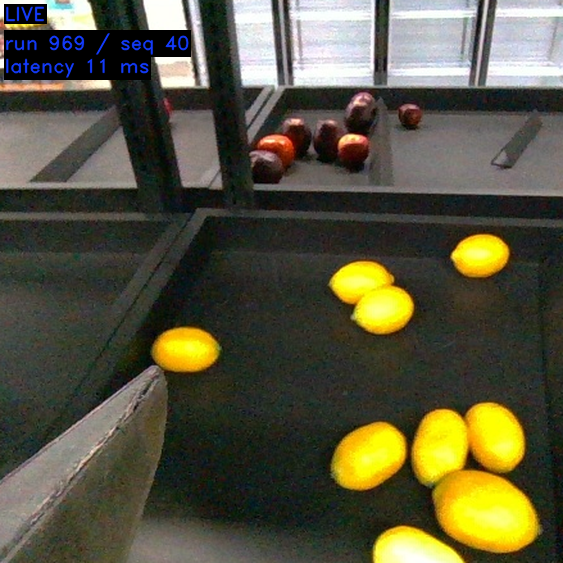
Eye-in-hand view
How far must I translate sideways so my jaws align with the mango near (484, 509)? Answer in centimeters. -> right: 12.4 cm
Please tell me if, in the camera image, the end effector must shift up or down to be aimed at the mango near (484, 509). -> down
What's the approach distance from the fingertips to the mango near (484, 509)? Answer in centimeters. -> 21.0 cm
